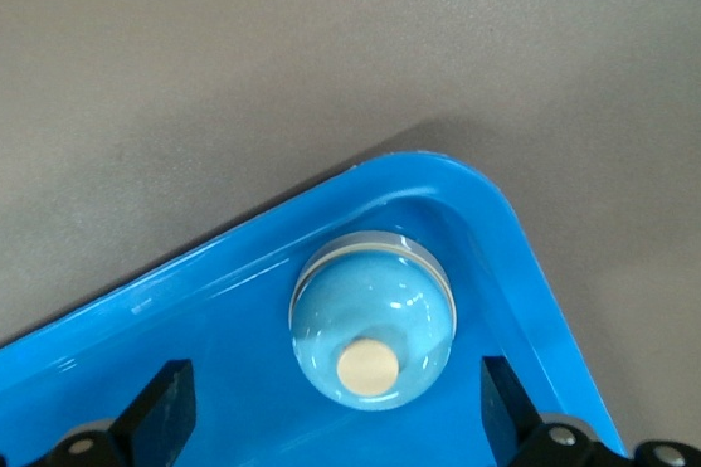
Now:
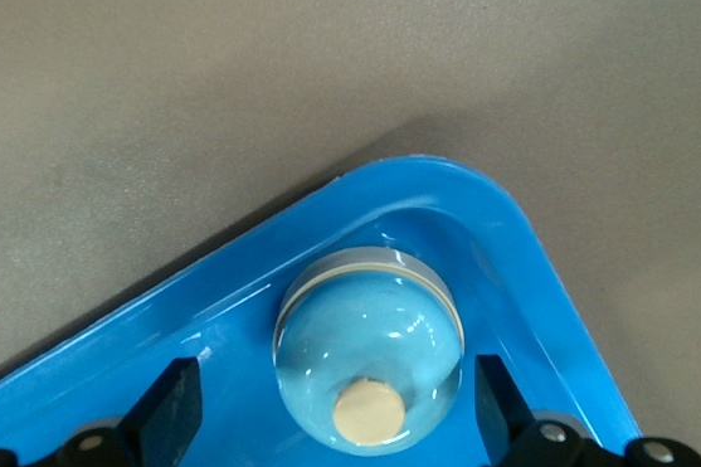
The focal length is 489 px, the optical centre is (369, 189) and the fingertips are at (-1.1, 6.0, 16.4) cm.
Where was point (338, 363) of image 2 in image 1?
[345, 325]
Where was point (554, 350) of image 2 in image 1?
[532, 330]
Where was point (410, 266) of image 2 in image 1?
[413, 249]
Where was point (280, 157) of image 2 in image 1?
[307, 148]
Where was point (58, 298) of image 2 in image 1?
[109, 257]
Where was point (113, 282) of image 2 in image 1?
[157, 246]
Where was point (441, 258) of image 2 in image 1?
[441, 246]
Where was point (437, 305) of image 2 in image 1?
[434, 285]
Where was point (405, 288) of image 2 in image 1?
[407, 268]
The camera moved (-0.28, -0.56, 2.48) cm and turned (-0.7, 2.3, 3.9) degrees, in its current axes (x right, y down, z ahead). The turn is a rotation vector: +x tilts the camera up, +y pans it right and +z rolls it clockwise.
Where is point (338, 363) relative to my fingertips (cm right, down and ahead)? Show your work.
In image 1: (345, 325)
Lens distortion: small
Without the rotation = (345, 325) rotated by (0.7, -2.3, -3.9) degrees = (335, 321)
Shift in y = 321 - 363 = -42 px
Pixels from centre = 321 - 189 = 132 px
Depth = (focal length × move down - pixels from centre × move ahead) / shift = (489 × (-0.56) - 132 × 2.48) / (-42) = (-273.84 - 327.36) / (-42) = -601.2 / (-42) = 14.3 cm
Right of the camera = (x - centre x) × depth / focal length = (338 - 369) × 14.3 / 489 = -0.9 cm
Down from the camera = (y - centre y) × depth / focal length = (363 - 189) × 14.3 / 489 = 5.1 cm
From the fingertips = (right, down, depth) - fingertips = (-0.9, 5.1, 14.3) - (-1.1, 6.0, 16.4) = (0.2, -0.9, -2.1) cm
Between the fingers? maybe
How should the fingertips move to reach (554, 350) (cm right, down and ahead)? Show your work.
In image 1: (532, 330)
Lens distortion: small
Without the rotation = (532, 330) rotated by (0.7, -2.3, -3.9) degrees = (519, 311)
Shift in y = 311 - 350 = -39 px
Pixels from centre = 311 - 189 = 122 px
Depth = (focal length × move down - pixels from centre × move ahead) / shift = (489 × (-0.56) - 122 × 2.48) / (-39) = (-273.84 - 302.56) / (-39) = -576.4 / (-39) = 14.8 cm
Right of the camera = (x - centre x) × depth / focal length = (554 - 369) × 14.8 / 489 = 5.6 cm
Down from the camera = (y - centre y) × depth / focal length = (350 - 189) × 14.8 / 489 = 4.9 cm
From the fingertips = (right, down, depth) - fingertips = (5.6, 4.9, 14.8) - (-1.1, 6.0, 16.4) = (6.7, -1.1, -1.6) cm
Between the fingers? no
